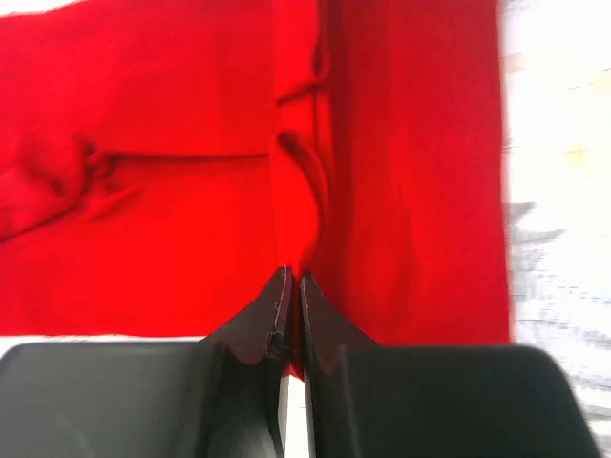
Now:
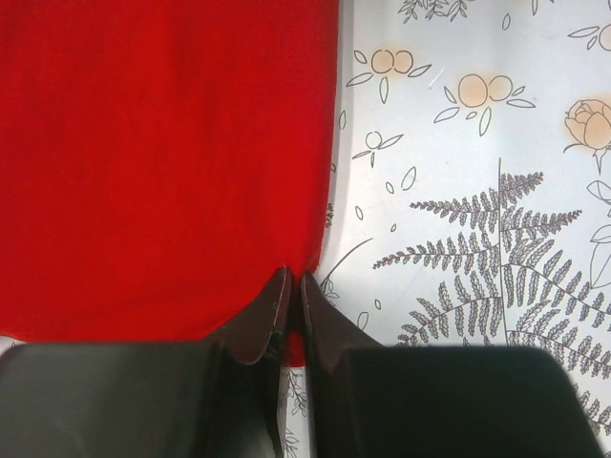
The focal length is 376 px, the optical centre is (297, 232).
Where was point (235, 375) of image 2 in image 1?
on the gripper
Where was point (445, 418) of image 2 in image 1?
on the gripper
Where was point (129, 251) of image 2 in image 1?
[244, 276]
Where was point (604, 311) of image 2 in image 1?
out of view
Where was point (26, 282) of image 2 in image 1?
[168, 304]
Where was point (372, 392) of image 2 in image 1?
on the gripper
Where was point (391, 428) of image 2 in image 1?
on the gripper
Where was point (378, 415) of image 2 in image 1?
on the gripper
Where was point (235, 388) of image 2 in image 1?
on the gripper
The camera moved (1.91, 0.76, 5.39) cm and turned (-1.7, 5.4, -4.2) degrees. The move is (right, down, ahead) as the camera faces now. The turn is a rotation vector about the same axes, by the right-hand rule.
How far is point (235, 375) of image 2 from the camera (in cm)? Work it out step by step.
In image 1: it moves with the camera, so can't triangulate
Depth by eye ≈ 4.4 cm
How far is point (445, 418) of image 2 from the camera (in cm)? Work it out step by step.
In image 1: it moves with the camera, so can't triangulate
Depth by eye ≈ 3.0 cm
